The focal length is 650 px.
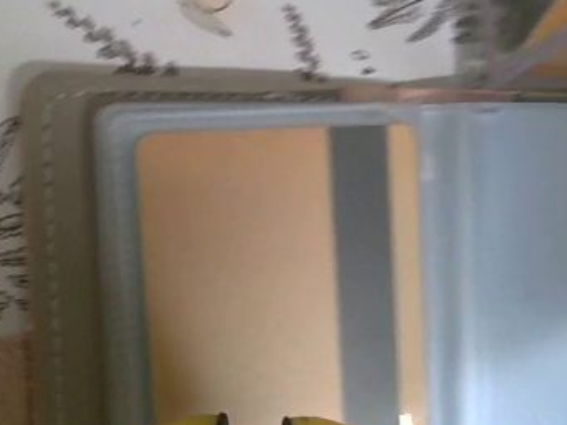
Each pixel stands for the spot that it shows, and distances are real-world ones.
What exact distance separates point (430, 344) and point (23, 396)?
0.080m

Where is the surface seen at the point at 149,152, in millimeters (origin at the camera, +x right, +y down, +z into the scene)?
(-23, -10, 107)

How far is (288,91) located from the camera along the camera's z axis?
0.122 m

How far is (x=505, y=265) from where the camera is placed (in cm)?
14.5

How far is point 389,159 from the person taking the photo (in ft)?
0.422

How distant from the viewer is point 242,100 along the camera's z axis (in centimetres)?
11.7

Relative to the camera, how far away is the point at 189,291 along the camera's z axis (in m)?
0.111

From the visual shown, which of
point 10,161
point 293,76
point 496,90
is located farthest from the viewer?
point 496,90

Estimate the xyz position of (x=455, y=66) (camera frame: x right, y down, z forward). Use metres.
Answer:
(0.037, -0.032, 0.142)

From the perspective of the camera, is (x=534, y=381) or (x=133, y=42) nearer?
(x=133, y=42)

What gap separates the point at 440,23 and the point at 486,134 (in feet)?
0.085

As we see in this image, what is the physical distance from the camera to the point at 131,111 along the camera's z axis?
0.107 meters

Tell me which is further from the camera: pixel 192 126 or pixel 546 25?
pixel 546 25

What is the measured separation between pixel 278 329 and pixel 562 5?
86 mm

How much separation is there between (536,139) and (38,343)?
0.371 feet

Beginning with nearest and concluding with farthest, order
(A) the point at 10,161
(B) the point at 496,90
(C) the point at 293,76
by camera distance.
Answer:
(A) the point at 10,161
(C) the point at 293,76
(B) the point at 496,90

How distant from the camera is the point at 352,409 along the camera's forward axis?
12.7 centimetres

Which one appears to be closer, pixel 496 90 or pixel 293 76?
pixel 293 76

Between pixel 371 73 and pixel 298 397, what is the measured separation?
0.215 ft

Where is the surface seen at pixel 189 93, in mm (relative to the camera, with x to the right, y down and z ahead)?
(-17, -21, 112)

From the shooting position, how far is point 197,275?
0.111 m

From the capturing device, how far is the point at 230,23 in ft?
0.380

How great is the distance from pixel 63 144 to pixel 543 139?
105 millimetres
